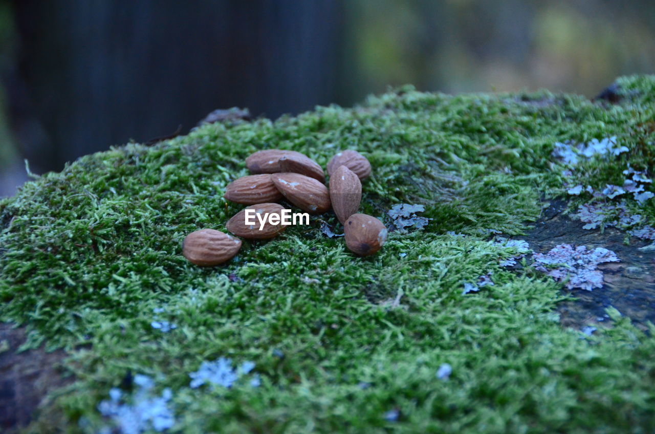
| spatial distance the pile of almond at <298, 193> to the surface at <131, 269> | 7.1 cm |
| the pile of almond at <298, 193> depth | 22.7 cm |
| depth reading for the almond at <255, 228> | 21.6 cm |
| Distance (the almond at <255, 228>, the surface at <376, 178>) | 6.7 cm |
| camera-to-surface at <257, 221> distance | 21.7 cm |
